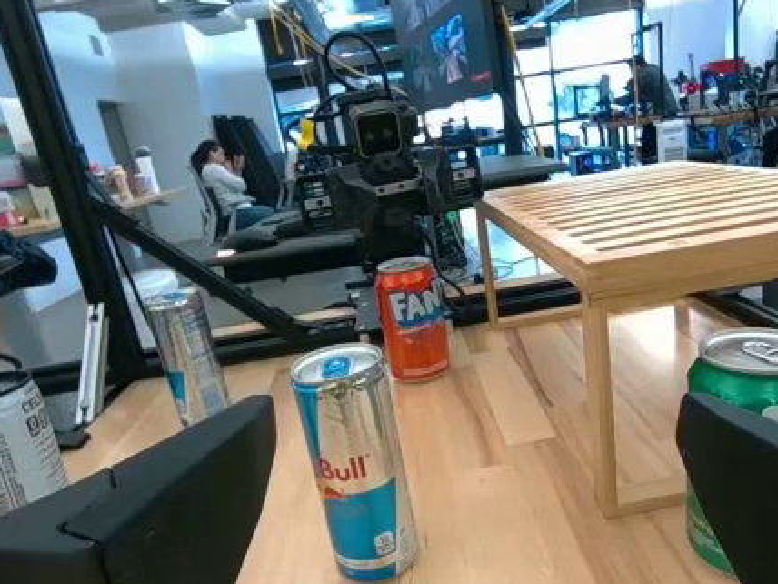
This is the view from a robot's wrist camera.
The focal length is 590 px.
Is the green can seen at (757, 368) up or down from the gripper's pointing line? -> In gripper coordinates, pointing straight at the green can seen at (757, 368) requires the gripper to move down.
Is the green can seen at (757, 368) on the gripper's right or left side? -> Relative to the gripper, the green can seen at (757, 368) is on the right.
